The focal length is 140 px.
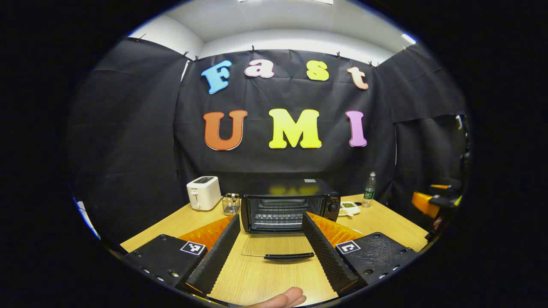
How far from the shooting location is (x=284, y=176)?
2.724ft

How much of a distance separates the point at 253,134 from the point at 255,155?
152mm

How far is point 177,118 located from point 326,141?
1.064m

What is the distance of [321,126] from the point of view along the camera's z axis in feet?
2.715

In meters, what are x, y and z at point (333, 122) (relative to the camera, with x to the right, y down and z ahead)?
(0.408, -0.254, 0.818)

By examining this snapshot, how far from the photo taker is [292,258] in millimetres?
288

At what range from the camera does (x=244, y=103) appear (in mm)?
835

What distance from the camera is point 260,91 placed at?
0.834 meters

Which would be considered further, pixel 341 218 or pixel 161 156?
pixel 161 156

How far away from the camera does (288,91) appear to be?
844 mm

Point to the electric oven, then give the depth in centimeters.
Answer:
[289, 207], 57.4 centimeters

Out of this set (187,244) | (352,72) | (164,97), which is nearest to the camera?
(187,244)

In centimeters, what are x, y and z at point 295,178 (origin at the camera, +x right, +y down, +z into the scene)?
(14.6, 15.4, 83.0)

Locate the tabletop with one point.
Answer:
[385, 220]

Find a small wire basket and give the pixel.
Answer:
(231, 203)

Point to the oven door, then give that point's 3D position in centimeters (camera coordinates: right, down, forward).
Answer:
(278, 248), at (2.1, 33.4, 34.7)

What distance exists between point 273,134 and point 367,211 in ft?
2.394

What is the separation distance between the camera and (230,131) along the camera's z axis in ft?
2.738

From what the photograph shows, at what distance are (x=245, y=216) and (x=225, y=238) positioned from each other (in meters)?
0.342

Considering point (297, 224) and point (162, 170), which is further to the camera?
point (162, 170)

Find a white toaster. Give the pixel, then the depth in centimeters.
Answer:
(204,192), 55.0 centimeters

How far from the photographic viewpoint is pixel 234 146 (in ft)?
2.747
